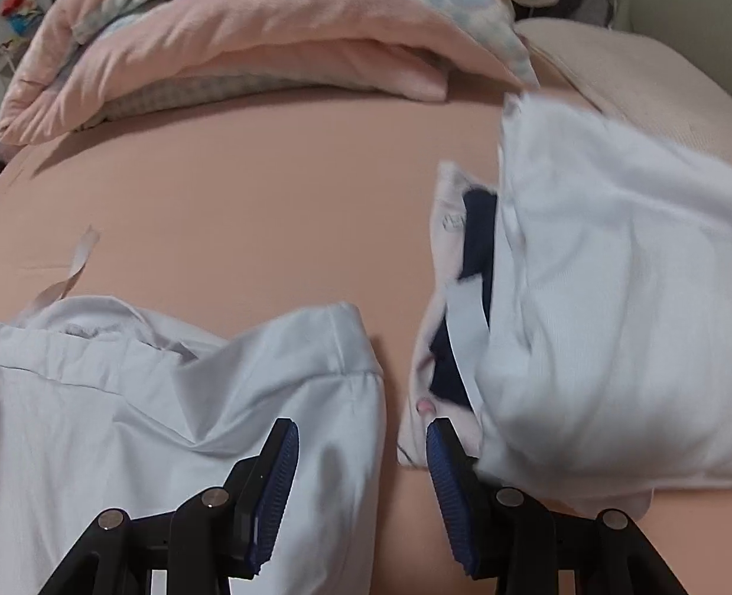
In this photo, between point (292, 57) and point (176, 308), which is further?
point (292, 57)

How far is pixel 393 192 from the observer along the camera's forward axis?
0.890ft

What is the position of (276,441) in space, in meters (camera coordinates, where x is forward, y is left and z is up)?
(0.099, 0.026, -0.042)

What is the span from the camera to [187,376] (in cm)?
15.4

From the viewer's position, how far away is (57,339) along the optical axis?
204mm

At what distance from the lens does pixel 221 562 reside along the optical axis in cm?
5.6

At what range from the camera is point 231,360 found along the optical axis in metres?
0.16

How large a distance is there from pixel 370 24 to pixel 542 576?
446mm

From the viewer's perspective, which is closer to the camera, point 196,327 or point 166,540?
point 166,540

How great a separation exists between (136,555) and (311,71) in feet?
1.50

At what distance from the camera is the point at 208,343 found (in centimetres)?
19.4

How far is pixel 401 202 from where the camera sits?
0.26 m

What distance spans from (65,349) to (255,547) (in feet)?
0.80

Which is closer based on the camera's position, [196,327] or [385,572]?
[385,572]

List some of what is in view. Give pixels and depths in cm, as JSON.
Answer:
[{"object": "pink quilt", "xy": [260, 35], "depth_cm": 32.2}, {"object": "pale blue trousers", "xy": [142, 425], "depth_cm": 16.4}]

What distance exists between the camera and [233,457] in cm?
15.3

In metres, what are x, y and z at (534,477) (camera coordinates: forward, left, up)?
(0.082, -0.046, -0.048)

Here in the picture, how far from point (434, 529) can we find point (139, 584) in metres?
0.12
